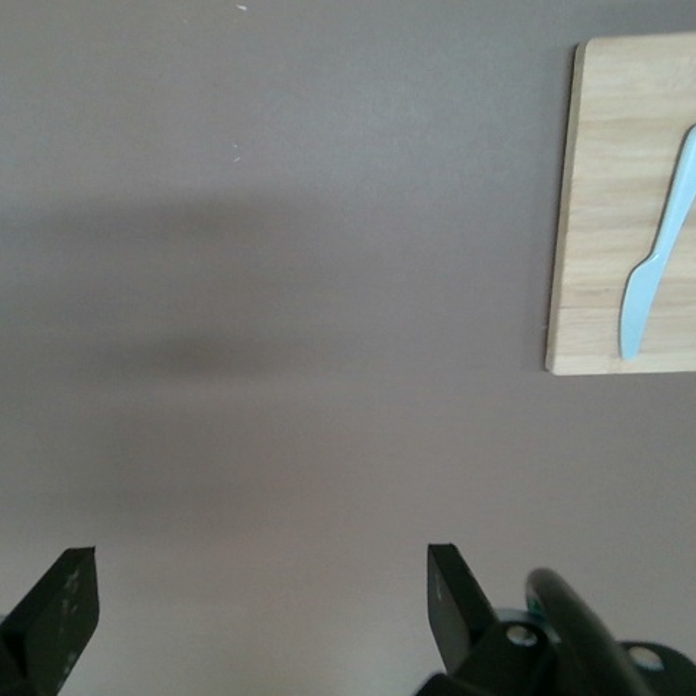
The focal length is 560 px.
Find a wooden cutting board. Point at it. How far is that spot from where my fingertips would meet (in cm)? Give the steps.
Where the fingertips would meet: at (262, 554), depth ≈ 16.4 cm
Wooden cutting board: at (641, 87), depth ≈ 37.7 cm
Ahead = object depth − fingertip depth = 37.7 − 16.4 = 21.3 cm
Right of the fingertips ≈ 24.3 cm
Down from the fingertips ≈ -23.8 cm
Total distance = √(ahead² + right² + down²) = √(21.3² + 24.3² + (-23.8)²) = 40.1 cm
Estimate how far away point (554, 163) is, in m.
0.40
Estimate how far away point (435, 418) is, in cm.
46.6
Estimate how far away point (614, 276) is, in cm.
41.5
